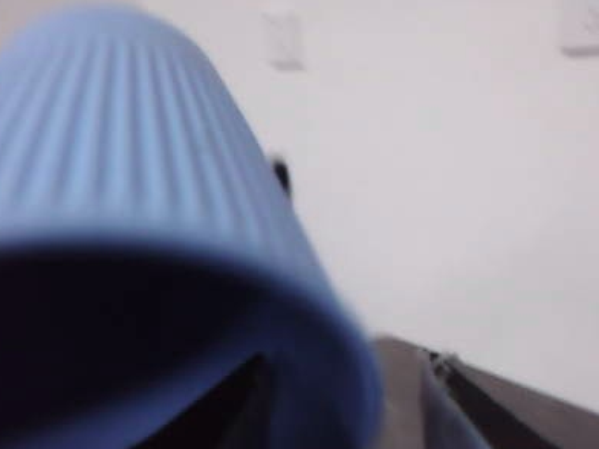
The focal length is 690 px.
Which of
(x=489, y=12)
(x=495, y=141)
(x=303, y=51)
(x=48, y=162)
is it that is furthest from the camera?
(x=303, y=51)

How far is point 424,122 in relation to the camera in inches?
35.68

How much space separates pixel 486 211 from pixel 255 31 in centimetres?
45.5

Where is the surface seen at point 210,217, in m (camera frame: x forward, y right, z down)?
(0.088, -0.011, -0.001)

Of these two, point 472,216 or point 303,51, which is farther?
point 303,51

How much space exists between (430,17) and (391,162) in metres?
0.214

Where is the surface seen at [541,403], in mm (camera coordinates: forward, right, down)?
(893, 322, 240)

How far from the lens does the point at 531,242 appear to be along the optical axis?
849 mm

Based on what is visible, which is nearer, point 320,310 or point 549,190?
point 320,310

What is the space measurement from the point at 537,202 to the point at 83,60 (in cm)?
76.8

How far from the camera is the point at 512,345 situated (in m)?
0.933

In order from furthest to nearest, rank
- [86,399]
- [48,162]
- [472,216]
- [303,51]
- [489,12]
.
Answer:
[303,51] > [472,216] > [489,12] > [86,399] > [48,162]

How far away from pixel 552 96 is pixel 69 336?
71.6 cm

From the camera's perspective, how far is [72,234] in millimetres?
80

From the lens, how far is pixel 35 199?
82 millimetres

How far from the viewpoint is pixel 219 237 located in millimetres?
85

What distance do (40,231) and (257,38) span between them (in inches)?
40.79

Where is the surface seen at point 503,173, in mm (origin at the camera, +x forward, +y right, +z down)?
(845, 255, -64)

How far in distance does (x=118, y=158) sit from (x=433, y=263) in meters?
0.923

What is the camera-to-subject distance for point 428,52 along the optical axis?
0.861 metres

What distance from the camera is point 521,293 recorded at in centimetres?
88.8

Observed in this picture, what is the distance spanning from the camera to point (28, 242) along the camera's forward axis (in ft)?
0.262

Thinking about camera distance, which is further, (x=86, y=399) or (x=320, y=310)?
(x=86, y=399)
